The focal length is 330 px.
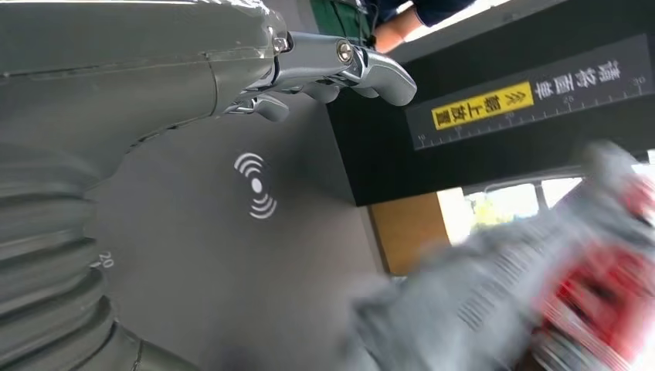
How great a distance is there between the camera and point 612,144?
0.749 feet

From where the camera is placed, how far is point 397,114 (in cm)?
28.1

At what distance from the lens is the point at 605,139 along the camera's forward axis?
0.229 metres

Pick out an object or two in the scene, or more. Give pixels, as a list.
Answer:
- package [540, 294]
